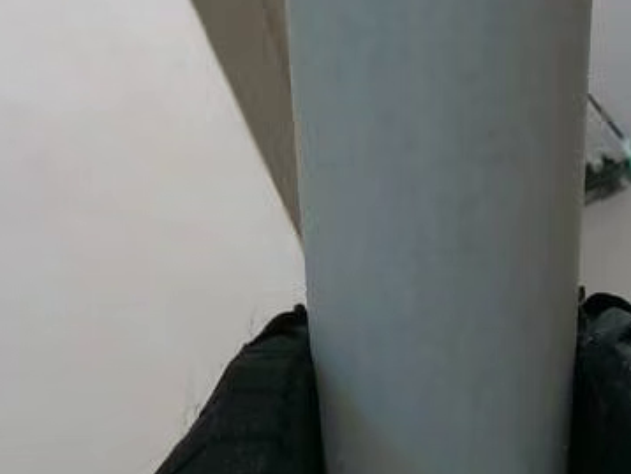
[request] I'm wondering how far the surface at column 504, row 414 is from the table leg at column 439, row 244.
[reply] 2.1 centimeters.
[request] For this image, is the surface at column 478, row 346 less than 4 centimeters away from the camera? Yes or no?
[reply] No.
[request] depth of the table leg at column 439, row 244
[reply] 7.1 centimeters.
